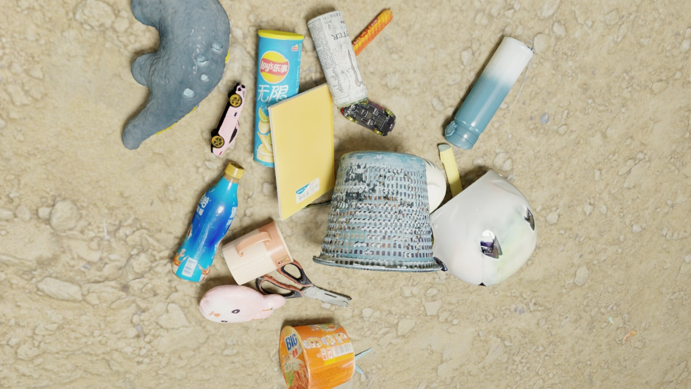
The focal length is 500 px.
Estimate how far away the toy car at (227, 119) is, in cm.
79.8
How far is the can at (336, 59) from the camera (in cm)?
80.0
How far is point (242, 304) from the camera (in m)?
0.905
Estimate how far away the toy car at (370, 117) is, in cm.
89.1
